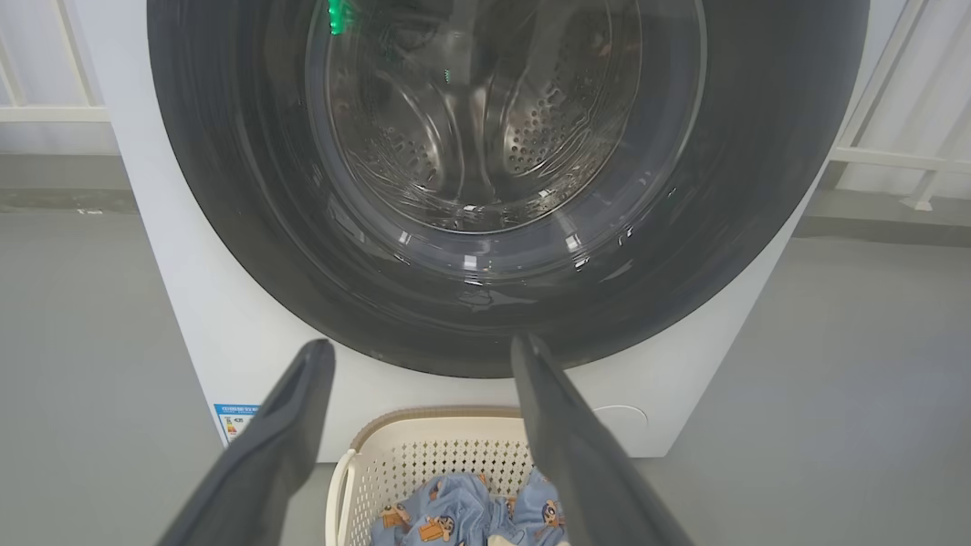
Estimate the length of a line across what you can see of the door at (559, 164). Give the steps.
Physical size ≈ 45.9 cm
Edge pixels: (180, 164), (820, 164)
Apparent size = 820 − 180 = 640 px
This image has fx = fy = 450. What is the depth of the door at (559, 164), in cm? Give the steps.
Distance = focal length × physical size / apparent size = 450 × 45.9 / 640 = 32.3 cm
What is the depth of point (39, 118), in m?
1.100
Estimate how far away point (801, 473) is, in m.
0.599
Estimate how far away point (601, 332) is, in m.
0.400
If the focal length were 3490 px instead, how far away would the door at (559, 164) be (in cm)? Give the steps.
Distance = focal length × physical size / apparent size = 3490 × 45.9 / 640 = 250.3 cm
